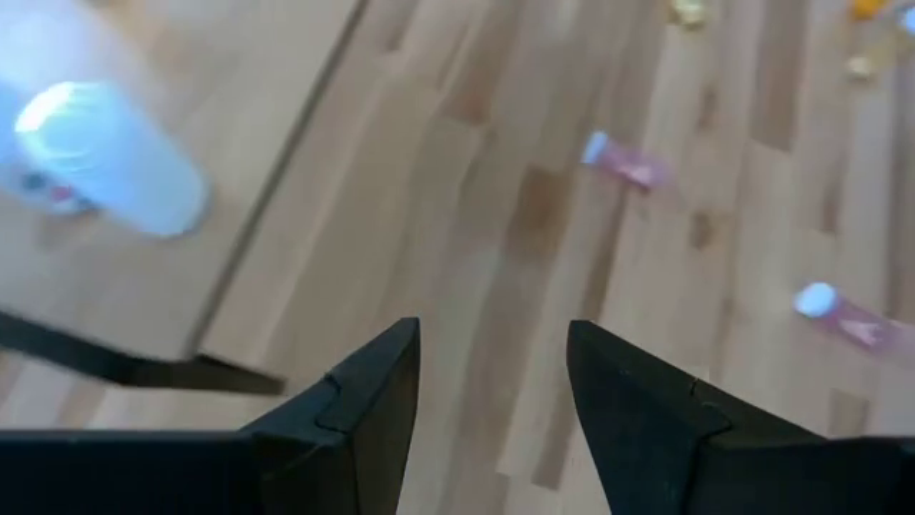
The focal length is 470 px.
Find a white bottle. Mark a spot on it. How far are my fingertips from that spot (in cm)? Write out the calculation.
Where the fingertips would meet: pixel (503, 342), depth ~ 11.0 cm
White bottle: pixel (90, 138), depth ~ 13.6 cm
Ahead = object depth - fingertip depth = 13.6 - 11.0 = 2.6 cm
Right of the fingertips ~ -12.0 cm
Down from the fingertips ~ -5.6 cm
Distance = sqrt(ahead**2 + right**2 + down**2) = sqrt(2.6**2 + (-12.0)**2 + (-5.6)**2) = 13.5 cm
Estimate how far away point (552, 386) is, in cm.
33.5
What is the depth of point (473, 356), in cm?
33.6
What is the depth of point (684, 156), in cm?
39.5
